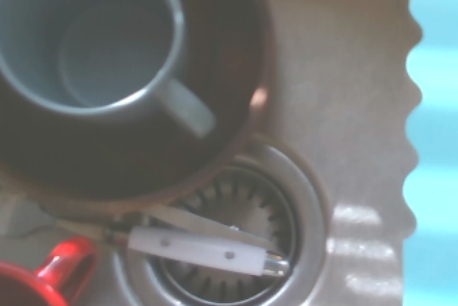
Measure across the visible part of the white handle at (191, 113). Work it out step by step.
Real size ~ 3.3 cm
Edge pixels: (162, 84), (209, 131)
Apparent size = sqrt((209 - 162)**2 + (131 - 84)**2) = 66 px
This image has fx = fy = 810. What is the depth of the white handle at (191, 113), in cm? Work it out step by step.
Depth = focal length * real size / apparent size = 810 * 3.3 / 66 = 40.5 cm
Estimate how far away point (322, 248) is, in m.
0.457
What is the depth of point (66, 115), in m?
0.372
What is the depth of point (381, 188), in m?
0.465
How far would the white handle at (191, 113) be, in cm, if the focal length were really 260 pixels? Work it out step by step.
Depth = focal length * real size / apparent size = 260 * 3.3 / 66 = 13.0 cm
